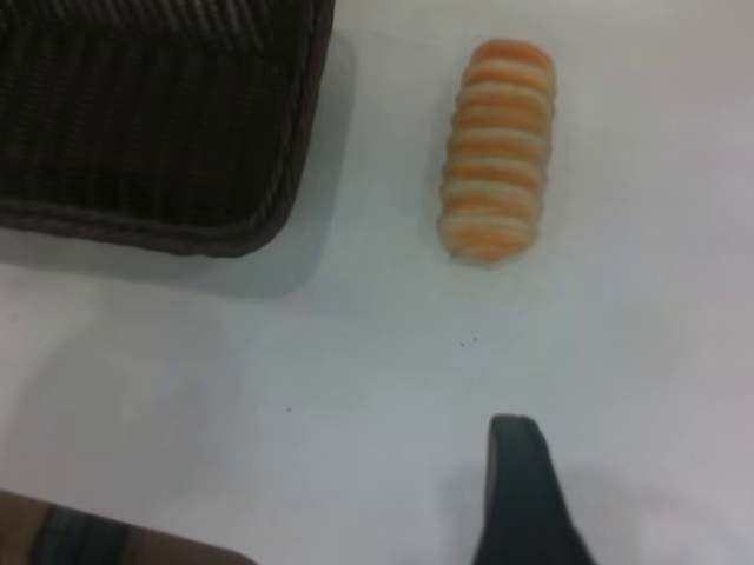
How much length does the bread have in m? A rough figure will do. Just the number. 0.14
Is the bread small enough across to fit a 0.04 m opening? No
